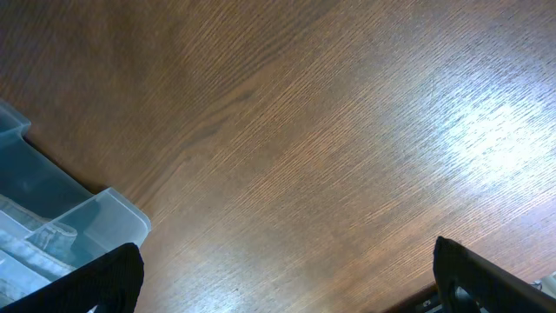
Can you tell me the distance from the gripper's fingers to the container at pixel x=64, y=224?
27.2 cm
